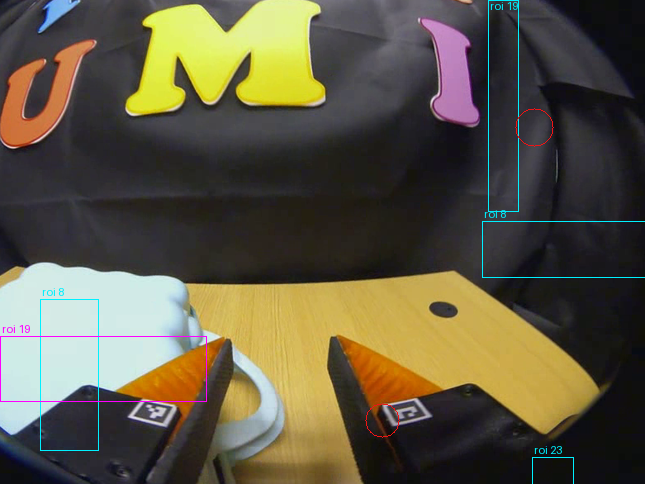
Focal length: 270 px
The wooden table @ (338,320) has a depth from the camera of 38 cm.
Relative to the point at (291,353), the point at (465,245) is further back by 27 cm.
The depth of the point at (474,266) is 60 cm.
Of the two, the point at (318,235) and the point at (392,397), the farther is the point at (318,235).
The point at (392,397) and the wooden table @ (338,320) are 30 cm apart.
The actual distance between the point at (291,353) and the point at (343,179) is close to 31 cm.
